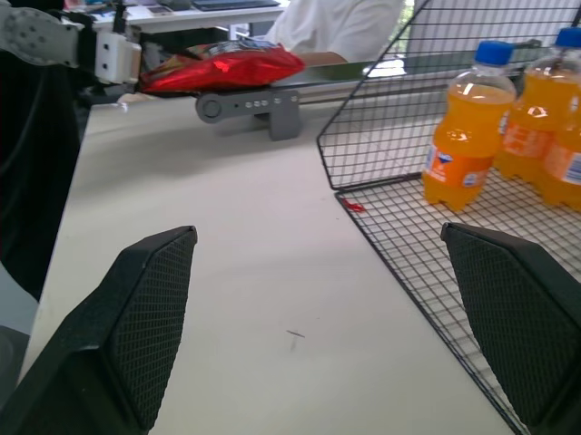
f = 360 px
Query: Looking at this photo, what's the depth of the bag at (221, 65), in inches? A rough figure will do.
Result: About 17 in.
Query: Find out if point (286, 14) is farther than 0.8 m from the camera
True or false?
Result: True
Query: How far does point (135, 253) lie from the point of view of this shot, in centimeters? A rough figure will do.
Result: Somewhere near 7 cm.
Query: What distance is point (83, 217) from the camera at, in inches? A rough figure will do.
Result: Looks like 15 in.
